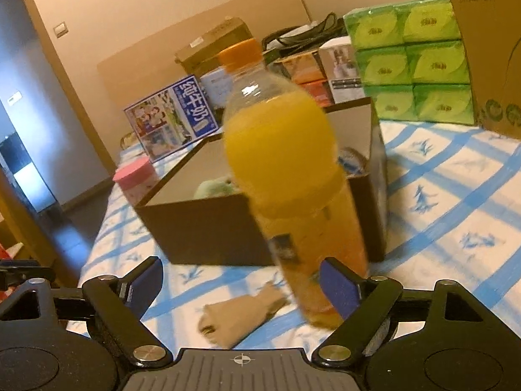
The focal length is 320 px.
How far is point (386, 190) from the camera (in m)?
0.428
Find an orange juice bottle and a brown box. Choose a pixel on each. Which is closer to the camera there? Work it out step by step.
Orange juice bottle: at (292, 190), depth: about 22.7 cm
Brown box: at (225, 228), depth: about 39.9 cm
Compare the depths: 22.7 < 39.9
Closer: orange juice bottle
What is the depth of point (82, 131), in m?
2.765
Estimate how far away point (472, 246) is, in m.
0.283
